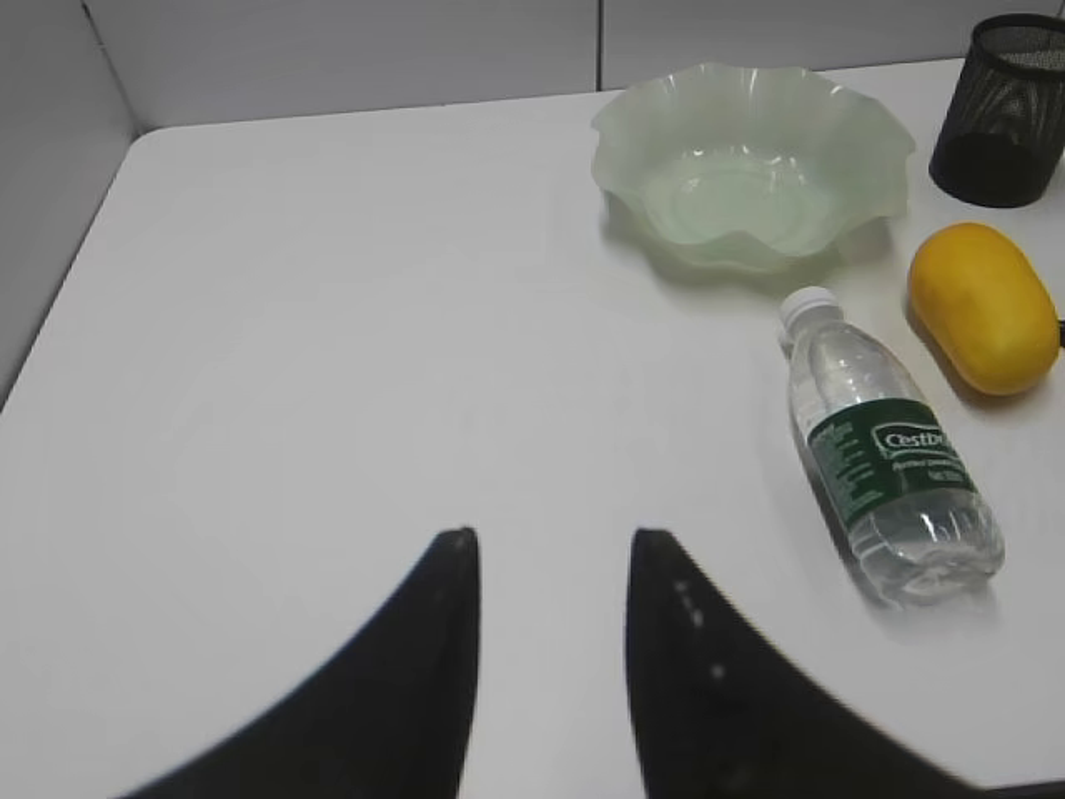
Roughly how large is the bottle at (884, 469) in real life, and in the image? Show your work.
Actual span ≈ 17.7 cm
Endpoints: (785, 300), (956, 591)
Span in the image = sqrt((956 - 785)^2 + (591 - 300)^2) = 338 px
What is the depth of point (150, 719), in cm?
35.1
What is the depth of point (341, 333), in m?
0.513
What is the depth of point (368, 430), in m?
0.458
